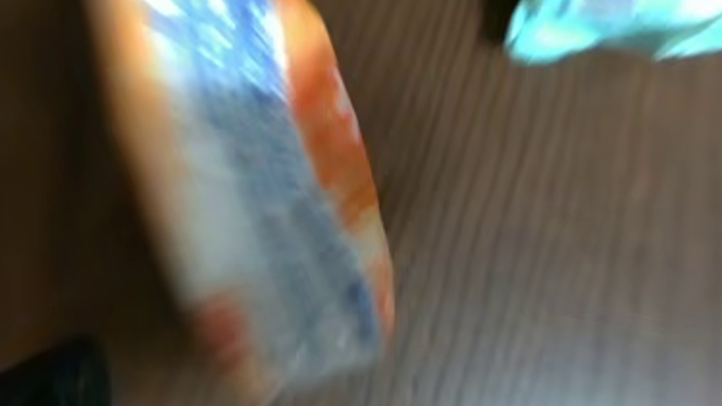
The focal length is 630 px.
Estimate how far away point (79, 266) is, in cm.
14.0
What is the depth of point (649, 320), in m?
0.174
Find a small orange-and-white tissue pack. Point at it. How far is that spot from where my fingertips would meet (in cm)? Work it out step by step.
Where the fingertips would meet: pixel (412, 393), depth ~ 9.5 cm
Small orange-and-white tissue pack: pixel (233, 118), depth ~ 10.2 cm
Forward = object depth - fingertip depth = 10.2 - 9.5 = 0.7 cm
Right of the fingertips ~ -2.9 cm
Down from the fingertips ~ -4.2 cm
Distance = sqrt(forward**2 + right**2 + down**2) = sqrt(0.7**2 + (-2.9)**2 + (-4.2)**2) = 5.2 cm
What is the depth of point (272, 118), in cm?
10.4
